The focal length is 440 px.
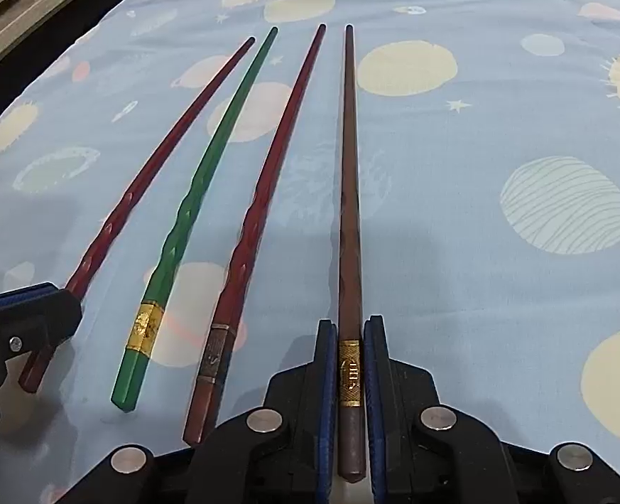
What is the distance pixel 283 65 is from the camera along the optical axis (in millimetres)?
234

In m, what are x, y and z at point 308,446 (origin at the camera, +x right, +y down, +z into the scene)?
(-0.001, 0.034, 0.073)

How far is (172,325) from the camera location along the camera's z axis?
5.89 inches

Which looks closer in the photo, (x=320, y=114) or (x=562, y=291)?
(x=562, y=291)

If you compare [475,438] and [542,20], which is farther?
[542,20]

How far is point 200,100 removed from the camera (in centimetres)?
22.9

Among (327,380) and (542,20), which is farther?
(542,20)

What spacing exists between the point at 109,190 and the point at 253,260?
0.101 m

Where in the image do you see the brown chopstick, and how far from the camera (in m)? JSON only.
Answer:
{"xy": [349, 204], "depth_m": 0.160}

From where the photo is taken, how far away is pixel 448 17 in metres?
0.230

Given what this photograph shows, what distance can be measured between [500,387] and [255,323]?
3.09 inches

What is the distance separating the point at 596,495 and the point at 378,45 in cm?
23.3

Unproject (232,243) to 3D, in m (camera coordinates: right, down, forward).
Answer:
(-0.029, -0.003, 0.165)

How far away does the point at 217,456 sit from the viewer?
0.067 meters

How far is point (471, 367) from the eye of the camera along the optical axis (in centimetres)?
11.7

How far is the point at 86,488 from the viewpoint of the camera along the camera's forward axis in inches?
2.27

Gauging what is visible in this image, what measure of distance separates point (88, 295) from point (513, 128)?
192 mm

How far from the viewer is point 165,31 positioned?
0.316 meters
